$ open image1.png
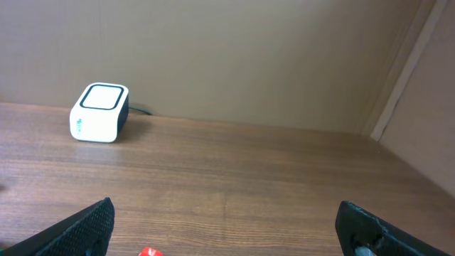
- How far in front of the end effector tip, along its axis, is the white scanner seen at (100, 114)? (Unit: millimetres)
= 346
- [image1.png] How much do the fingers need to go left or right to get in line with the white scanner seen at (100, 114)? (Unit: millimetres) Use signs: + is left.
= 248
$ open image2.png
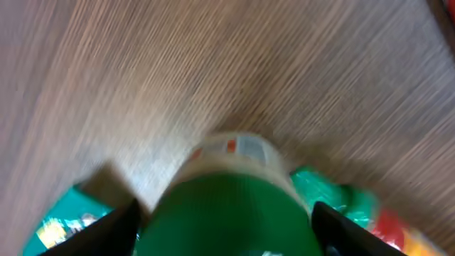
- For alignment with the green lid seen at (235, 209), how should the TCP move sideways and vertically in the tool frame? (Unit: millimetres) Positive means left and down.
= -3, -21
